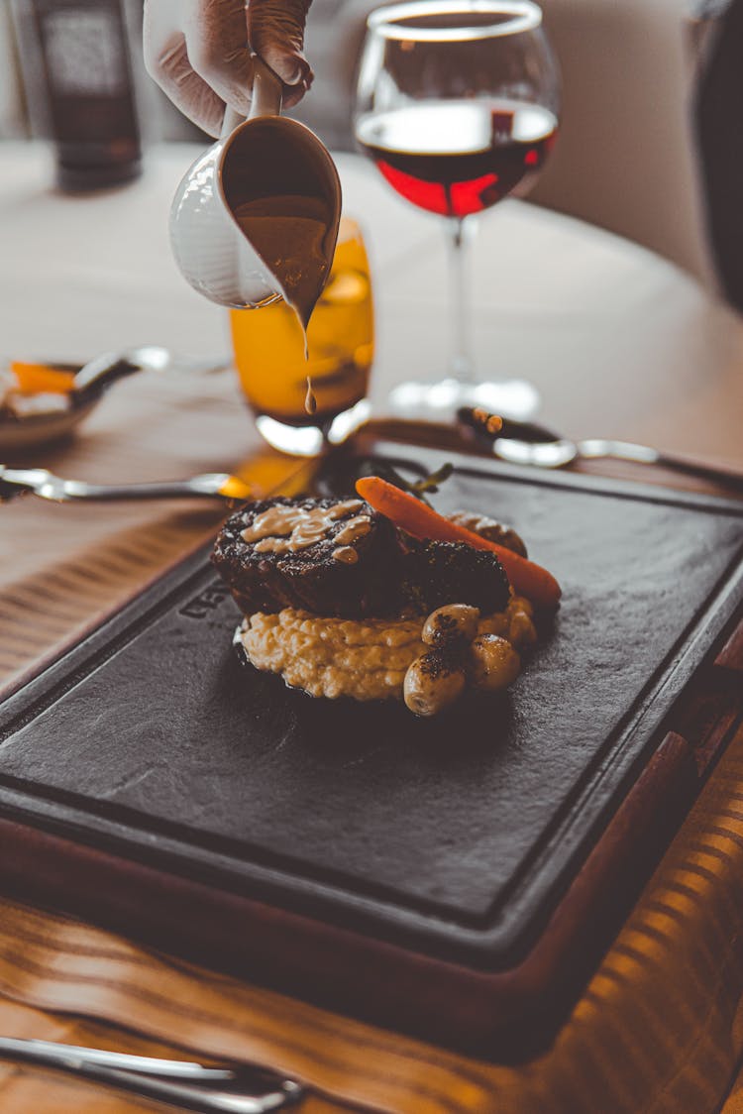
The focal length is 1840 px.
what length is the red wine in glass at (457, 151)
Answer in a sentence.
Measured along its longest side, the red wine in glass at (457, 151) is about 88 mm.
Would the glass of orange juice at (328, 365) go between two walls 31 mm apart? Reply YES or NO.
NO
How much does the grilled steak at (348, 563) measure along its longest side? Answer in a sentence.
Tip to tip, the grilled steak at (348, 563) measures about 104 mm.
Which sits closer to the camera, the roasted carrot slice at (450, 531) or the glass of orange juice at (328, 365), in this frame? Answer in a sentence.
Between the roasted carrot slice at (450, 531) and the glass of orange juice at (328, 365), the one closer to the camera is the roasted carrot slice.
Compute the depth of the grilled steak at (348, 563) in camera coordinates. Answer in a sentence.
In camera coordinates, the grilled steak at (348, 563) has a depth of 634 mm.
